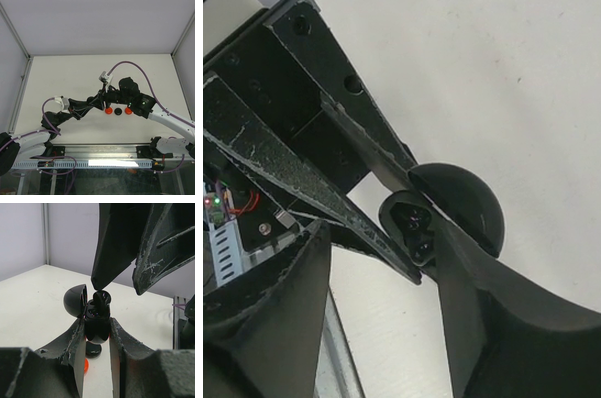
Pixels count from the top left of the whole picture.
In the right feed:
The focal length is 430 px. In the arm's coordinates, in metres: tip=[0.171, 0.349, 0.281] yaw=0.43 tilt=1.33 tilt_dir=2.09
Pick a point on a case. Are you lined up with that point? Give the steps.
Case: at (413, 221)
Where the gripper would land if lowered straight down: (404, 245)
Gap right in the image ≈ 0.005 m
Gap up in the image ≈ 0.008 m
Image right, in the arm's axes = (cos(yaw), sin(yaw)) = (cos(0.43), sin(0.43)) = (0.909, 0.417)
Image up, in the arm's axes = (-sin(yaw), cos(yaw)) = (-0.417, 0.909)
Move = gap right * image right + gap up * image up = 0.005 * (0.909, 0.417) + 0.008 * (-0.417, 0.909) = (0.001, 0.009) m
New position = tip + move = (0.171, 0.349) + (0.001, 0.009) = (0.172, 0.358) m
Distance to move = sqrt(0.001^2 + 0.009^2) = 0.009 m
Lined up (within 0.02 m)? 0.009 < 0.02, so yes
